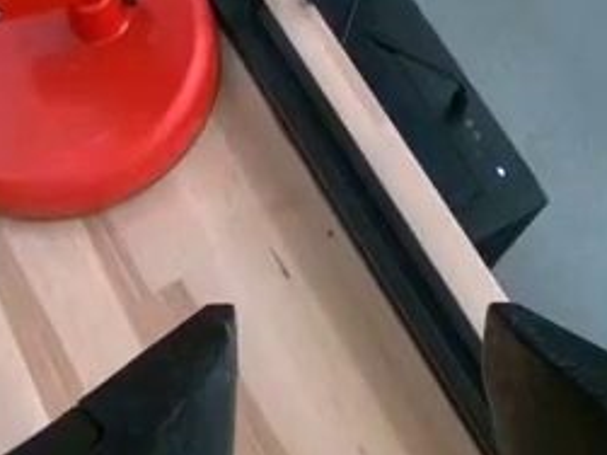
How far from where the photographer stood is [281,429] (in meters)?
0.309

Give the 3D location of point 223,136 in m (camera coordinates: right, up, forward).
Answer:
(-0.036, 0.041, 0.349)

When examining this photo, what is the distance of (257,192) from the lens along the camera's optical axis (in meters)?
0.340

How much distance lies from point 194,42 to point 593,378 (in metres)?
0.282

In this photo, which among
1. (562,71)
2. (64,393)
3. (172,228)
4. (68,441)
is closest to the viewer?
(68,441)

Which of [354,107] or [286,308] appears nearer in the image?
[286,308]

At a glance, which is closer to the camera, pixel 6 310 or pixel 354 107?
pixel 6 310

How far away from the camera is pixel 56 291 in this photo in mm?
325

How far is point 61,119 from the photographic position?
1.055ft

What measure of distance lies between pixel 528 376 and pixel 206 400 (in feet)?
0.121

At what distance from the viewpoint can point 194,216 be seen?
337 millimetres

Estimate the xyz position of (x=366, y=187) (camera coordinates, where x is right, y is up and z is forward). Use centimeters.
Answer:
(2.7, 1.7, 33.3)

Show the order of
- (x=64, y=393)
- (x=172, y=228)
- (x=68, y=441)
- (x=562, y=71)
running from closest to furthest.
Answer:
(x=68, y=441), (x=64, y=393), (x=172, y=228), (x=562, y=71)

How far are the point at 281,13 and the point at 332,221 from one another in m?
0.105

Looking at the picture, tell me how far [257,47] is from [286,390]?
15.2 cm

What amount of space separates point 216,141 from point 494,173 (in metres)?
0.426

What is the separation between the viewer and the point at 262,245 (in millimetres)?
333

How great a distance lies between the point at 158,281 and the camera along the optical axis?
1.073 feet

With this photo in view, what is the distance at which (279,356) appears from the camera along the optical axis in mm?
318

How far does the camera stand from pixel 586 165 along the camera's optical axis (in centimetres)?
127.6

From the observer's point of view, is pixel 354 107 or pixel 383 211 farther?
pixel 354 107

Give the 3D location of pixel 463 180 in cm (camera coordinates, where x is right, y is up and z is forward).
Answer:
(14.5, 4.4, 71.4)
